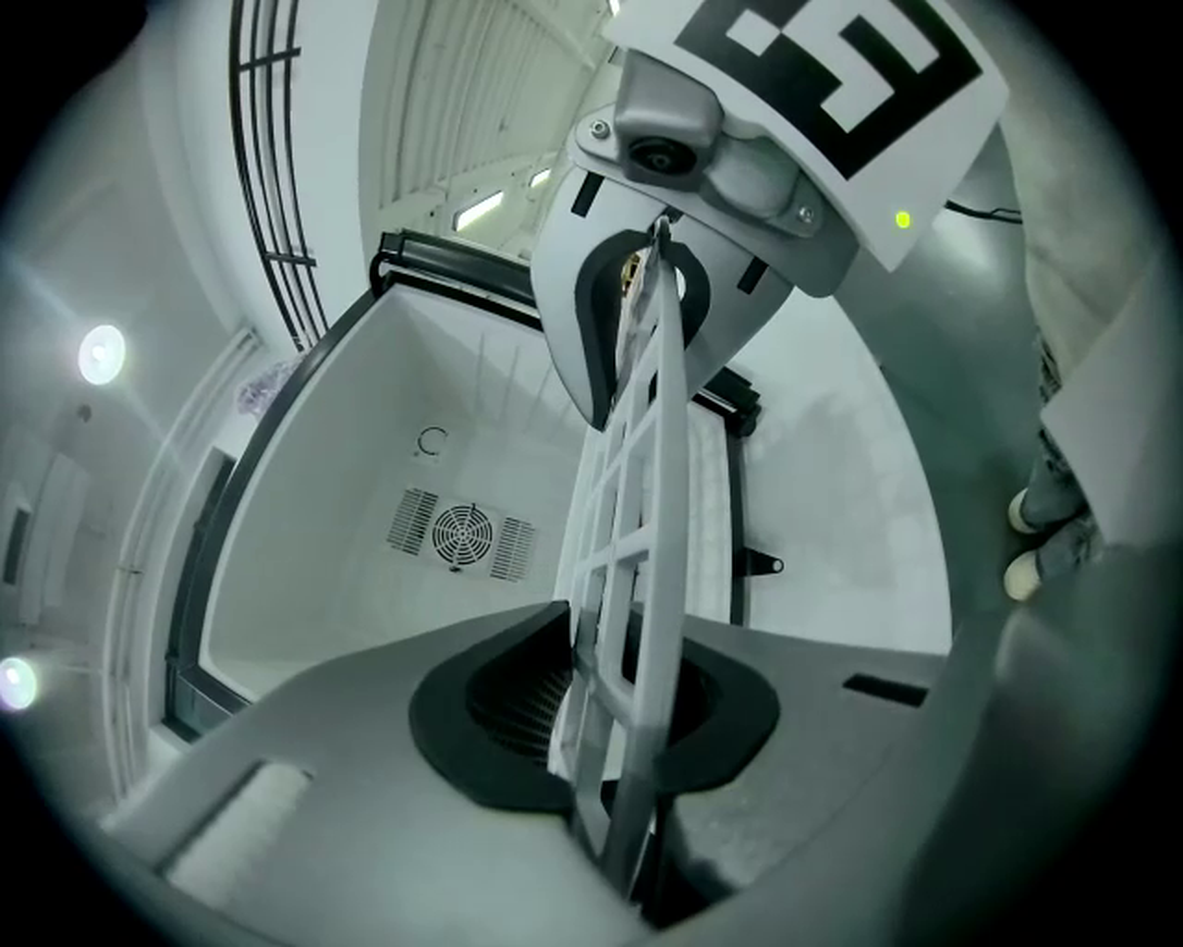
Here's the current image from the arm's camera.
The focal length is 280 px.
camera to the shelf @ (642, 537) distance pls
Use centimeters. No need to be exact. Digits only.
8

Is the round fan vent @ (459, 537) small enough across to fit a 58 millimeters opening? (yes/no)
no

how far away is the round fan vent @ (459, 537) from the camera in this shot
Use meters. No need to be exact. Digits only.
0.35

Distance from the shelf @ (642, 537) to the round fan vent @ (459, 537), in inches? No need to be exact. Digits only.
13

